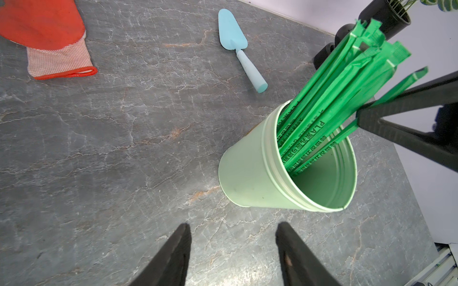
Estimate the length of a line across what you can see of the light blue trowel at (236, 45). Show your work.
Real span ≈ 19.8 cm
Opposite edges: (218, 13), (262, 92)
Span in pixels = √((262 - 218)² + (92 - 13)²) = 90 px
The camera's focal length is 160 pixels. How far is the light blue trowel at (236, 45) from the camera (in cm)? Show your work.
Depth = focal length × real span / span in pixels = 160 × 19.8 / 90 = 35.2 cm
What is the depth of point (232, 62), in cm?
36.0
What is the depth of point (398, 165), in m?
0.502
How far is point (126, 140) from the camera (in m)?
0.233
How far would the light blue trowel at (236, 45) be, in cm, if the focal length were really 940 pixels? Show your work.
Depth = focal length × real span / span in pixels = 940 × 19.8 / 90 = 206.8 cm
